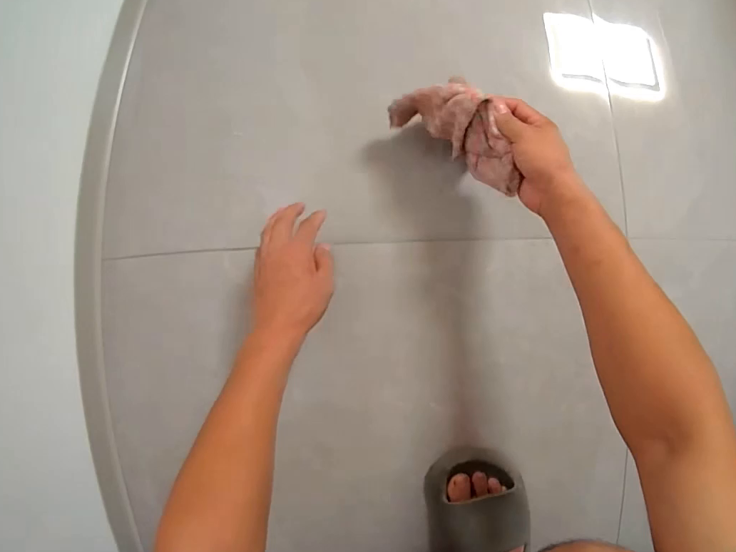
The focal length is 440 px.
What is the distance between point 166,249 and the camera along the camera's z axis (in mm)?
596

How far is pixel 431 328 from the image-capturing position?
0.538m

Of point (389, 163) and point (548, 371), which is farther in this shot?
point (389, 163)

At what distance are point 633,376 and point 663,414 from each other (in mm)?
41

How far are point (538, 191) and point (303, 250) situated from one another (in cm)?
24.7

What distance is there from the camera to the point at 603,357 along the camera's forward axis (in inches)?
13.17

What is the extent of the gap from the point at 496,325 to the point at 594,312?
0.192 m

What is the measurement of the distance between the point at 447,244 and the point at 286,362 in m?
0.258

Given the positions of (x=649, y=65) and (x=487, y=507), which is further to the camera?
(x=649, y=65)

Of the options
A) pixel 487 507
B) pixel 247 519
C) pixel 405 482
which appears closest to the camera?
pixel 247 519

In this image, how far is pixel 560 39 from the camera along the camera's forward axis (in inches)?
21.75

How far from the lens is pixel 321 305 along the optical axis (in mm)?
455

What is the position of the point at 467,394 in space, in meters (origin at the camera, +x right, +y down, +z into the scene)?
(0.124, 0.151, 0.531)

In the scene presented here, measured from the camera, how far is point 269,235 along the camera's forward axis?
1.560 feet

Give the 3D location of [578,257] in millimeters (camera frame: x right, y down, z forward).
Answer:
(189, -18, 363)

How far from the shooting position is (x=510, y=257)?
0.530m

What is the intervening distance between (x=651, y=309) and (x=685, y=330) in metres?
0.036

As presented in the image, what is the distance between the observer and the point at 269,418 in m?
0.360

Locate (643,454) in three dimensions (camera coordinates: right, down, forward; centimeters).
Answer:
(21.5, 14.4, 27.7)

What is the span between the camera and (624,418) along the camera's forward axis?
303 millimetres

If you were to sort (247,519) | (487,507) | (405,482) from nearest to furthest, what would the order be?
(247,519) < (487,507) < (405,482)

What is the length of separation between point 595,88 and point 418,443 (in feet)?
1.874

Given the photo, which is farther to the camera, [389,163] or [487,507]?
[389,163]
